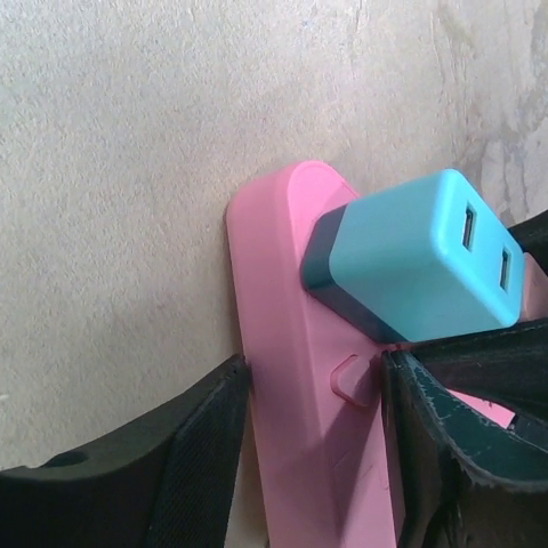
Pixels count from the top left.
Which half, bottom or top, does the teal charger occupy after the frame is given a three-quarter turn anticlockwise?
bottom
If the photo were rotated a quarter turn counterclockwise, would the teal charger end up nearer the bottom or top?
top
